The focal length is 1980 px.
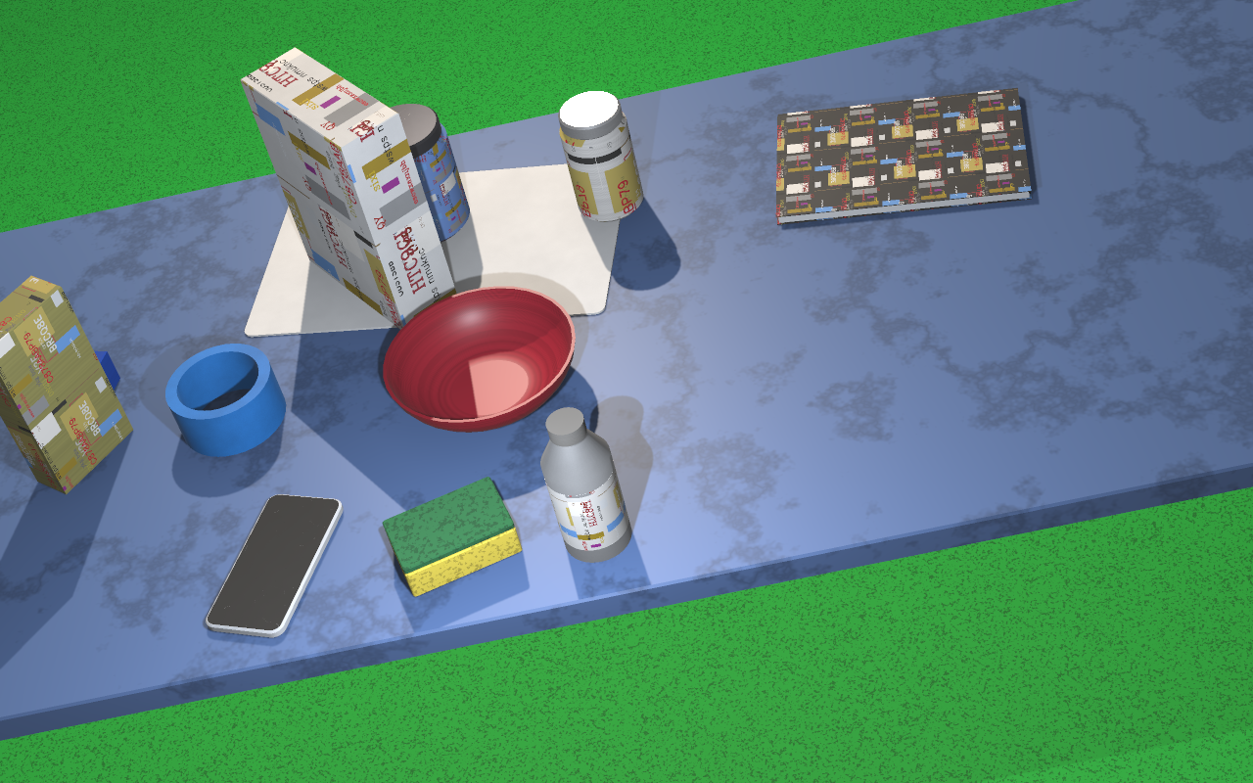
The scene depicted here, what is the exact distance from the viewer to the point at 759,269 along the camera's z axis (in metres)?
1.822

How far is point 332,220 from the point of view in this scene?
1825 millimetres

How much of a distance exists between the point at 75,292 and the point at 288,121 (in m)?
0.366

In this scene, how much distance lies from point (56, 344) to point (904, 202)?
0.774 meters

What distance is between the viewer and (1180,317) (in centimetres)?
167.8

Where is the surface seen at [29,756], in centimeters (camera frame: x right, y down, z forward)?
(-83.3, 50.9, 276.4)

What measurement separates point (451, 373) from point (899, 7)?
6.966 feet

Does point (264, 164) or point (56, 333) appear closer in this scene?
point (56, 333)

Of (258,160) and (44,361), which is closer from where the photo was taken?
(44,361)

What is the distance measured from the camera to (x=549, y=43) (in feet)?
12.498

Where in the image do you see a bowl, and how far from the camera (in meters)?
[480,358], 1.797 meters

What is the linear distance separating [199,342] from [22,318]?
0.795 feet

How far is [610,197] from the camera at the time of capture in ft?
6.173

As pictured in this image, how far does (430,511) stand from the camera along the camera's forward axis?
1.626 metres

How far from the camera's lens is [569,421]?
5.010ft

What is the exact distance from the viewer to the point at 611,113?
1.838 meters

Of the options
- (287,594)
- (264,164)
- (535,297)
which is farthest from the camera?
(264,164)

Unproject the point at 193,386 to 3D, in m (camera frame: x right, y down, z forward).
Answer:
(-0.395, -0.005, 1.806)
